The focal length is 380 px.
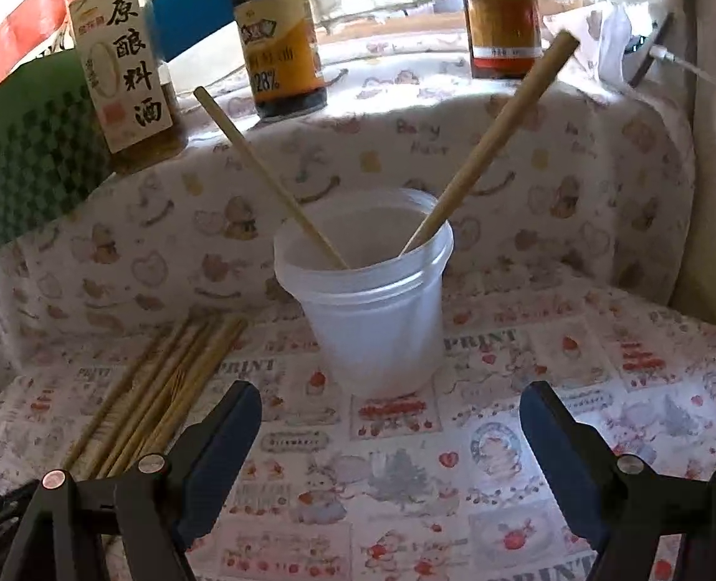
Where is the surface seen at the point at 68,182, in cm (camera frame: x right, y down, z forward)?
(-23.6, -8.4, 23.4)

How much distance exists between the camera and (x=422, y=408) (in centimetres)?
22.3

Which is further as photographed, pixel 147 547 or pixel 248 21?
pixel 248 21

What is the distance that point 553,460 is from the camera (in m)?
0.080

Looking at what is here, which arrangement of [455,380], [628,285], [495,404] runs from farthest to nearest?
[628,285]
[455,380]
[495,404]

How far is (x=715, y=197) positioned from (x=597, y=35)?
0.179 meters

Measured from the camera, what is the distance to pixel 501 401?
212mm

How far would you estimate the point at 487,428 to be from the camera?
20.1cm

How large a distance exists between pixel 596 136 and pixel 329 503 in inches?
12.16

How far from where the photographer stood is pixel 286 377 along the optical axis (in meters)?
0.264

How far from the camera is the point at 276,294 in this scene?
325 mm

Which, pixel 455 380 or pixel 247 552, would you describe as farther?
pixel 455 380

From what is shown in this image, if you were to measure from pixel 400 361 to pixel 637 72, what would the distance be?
307 mm

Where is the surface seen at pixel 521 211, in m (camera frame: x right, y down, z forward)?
(0.130, -0.064, 0.283)

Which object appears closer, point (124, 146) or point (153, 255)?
point (124, 146)

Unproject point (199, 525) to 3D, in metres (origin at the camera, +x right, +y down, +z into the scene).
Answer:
(-0.036, 0.052, 0.067)

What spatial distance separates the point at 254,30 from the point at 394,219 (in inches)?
6.97

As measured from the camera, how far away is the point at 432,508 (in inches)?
6.67

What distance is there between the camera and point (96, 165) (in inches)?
10.38

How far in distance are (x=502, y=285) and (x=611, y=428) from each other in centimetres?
15.1

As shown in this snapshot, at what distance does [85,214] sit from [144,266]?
0.073m

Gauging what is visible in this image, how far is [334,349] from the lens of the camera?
0.214 metres

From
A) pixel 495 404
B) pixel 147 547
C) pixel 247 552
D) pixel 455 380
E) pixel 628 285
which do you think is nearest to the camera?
pixel 147 547
